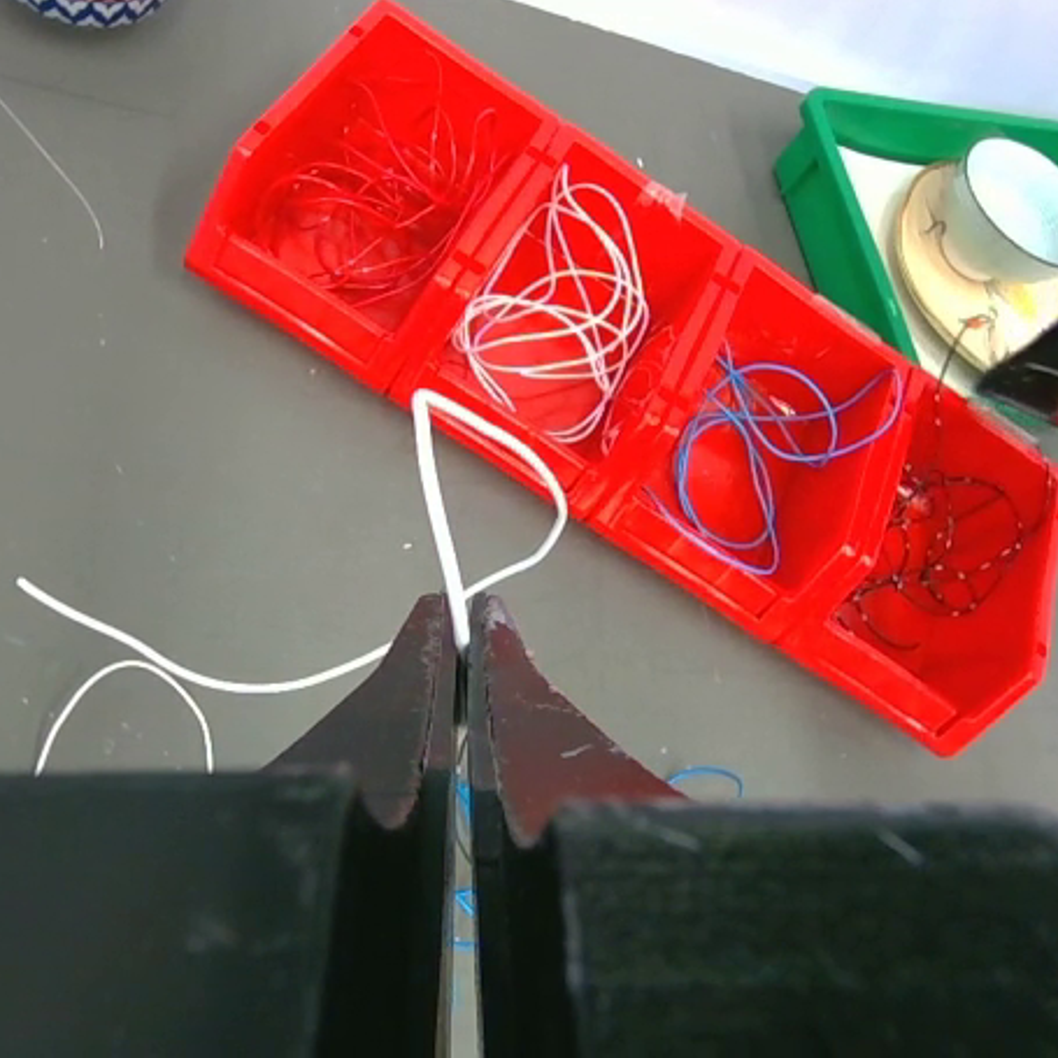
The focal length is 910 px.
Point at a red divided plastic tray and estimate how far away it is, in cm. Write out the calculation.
Location: (940, 675)
Edge pixels: (263, 118), (1048, 634)
Size in the image = √((1048 − 263)² + (634 − 118)²) = 939 px
Real size ≈ 47.5 cm
Depth = focal length × real size ÷ size in the image = 910 × 47.5 ÷ 939 = 46.0 cm
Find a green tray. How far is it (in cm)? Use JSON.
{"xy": [877, 126], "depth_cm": 64.7}
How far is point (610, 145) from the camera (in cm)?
61.6
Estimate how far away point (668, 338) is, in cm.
48.2
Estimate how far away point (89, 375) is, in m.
0.440
